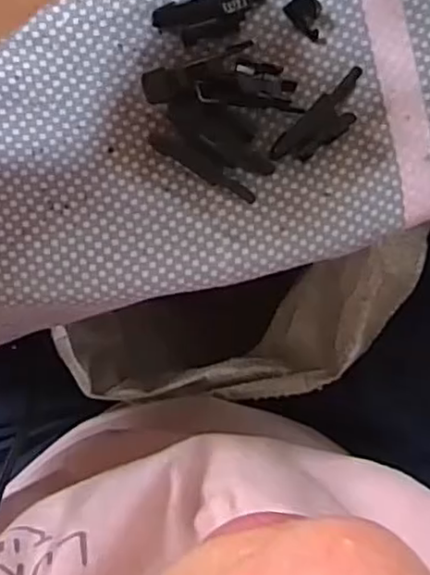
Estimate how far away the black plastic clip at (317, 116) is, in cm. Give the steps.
Edge pixels: (271, 159), (362, 72)
True size ≈ 5.8 cm
Size in the image = sqrt((362 - 271)^2 + (159 - 72)^2) = 126 px
Focal length ≈ 650 px
Depth = focal length * true size / size in the image = 650 * 5.8 / 126 = 29.9 cm
